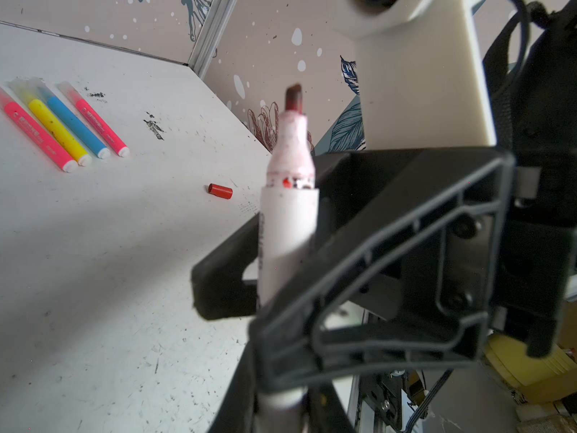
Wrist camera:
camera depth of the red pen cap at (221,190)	40.2 cm
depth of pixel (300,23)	57.9 cm
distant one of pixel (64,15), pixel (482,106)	pixel (64,15)
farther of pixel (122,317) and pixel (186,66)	pixel (186,66)
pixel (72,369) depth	18.0 cm
